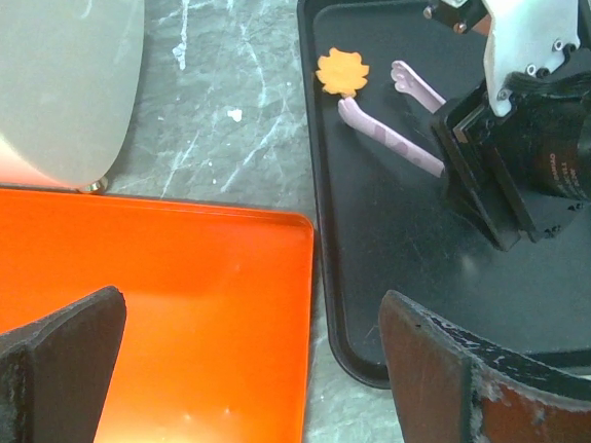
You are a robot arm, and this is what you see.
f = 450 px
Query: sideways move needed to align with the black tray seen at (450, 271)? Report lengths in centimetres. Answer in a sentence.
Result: Seen from the wrist camera, the black tray seen at (450, 271) is offset from the fingertips by 14.4 centimetres to the right.
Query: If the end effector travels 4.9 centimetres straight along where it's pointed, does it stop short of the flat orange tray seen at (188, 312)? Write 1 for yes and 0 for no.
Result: 1
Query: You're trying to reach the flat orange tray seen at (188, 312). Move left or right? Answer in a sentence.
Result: With the gripper as reference, the flat orange tray seen at (188, 312) sits to the left.
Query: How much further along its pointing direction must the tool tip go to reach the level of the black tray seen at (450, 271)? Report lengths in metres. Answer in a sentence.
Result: The forward distance from the fingertips along the tool axis to the black tray seen at (450, 271) is 0.116 metres.
